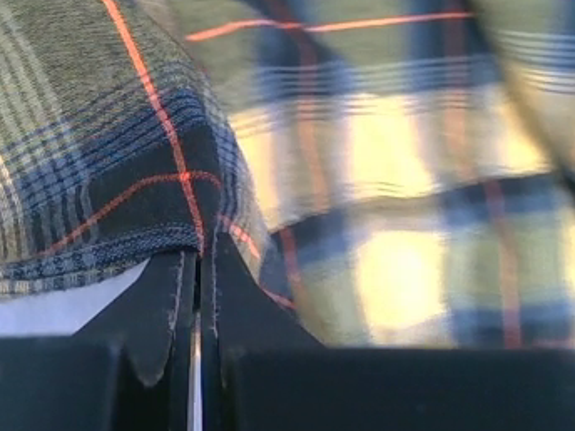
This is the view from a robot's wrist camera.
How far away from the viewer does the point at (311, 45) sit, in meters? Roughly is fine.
0.30 m
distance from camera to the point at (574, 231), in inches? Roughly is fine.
16 in
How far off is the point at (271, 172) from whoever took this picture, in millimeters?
317 mm
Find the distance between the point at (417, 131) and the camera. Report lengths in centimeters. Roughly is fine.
34 cm
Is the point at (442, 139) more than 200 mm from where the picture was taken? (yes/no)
yes
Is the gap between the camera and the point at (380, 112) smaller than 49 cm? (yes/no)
yes
